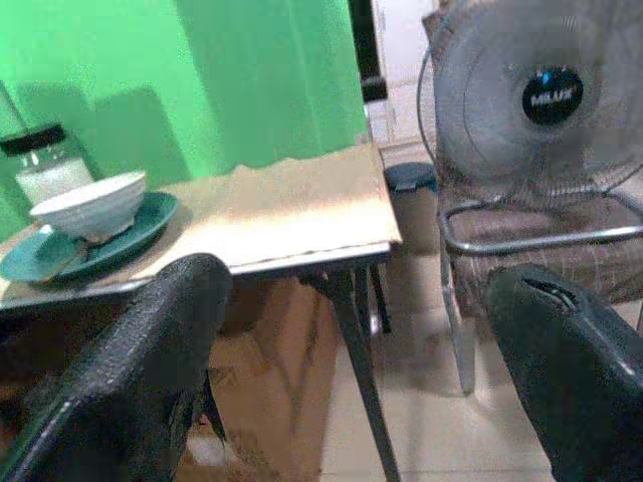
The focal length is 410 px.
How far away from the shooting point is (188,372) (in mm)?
75

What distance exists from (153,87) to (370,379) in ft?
1.871

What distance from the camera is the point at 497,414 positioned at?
915mm

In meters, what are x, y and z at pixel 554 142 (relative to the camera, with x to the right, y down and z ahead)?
(0.434, -0.190, 0.776)

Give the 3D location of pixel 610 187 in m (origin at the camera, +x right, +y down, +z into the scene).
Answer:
(0.606, -0.117, 0.869)

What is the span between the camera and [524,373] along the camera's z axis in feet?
0.275

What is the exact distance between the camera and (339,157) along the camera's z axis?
0.646 meters

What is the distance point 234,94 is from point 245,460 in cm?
71.0

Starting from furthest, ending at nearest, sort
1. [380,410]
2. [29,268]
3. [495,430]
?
1. [495,430]
2. [380,410]
3. [29,268]

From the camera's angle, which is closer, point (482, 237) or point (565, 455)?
point (565, 455)

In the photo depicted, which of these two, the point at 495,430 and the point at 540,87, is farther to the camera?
the point at 495,430

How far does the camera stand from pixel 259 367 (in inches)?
26.60

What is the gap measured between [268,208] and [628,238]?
68.0 cm

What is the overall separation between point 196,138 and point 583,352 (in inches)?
28.12

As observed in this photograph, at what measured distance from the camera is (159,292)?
78mm

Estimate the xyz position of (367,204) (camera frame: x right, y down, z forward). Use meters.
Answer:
(0.050, -0.045, 0.494)

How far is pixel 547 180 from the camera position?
2.953ft

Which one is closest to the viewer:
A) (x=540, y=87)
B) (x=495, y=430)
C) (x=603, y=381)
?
(x=603, y=381)

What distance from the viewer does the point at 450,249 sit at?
86.2cm

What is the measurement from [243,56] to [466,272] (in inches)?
22.31

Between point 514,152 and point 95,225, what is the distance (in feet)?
2.453

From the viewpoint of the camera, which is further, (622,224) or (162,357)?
(622,224)

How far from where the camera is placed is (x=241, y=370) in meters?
0.684
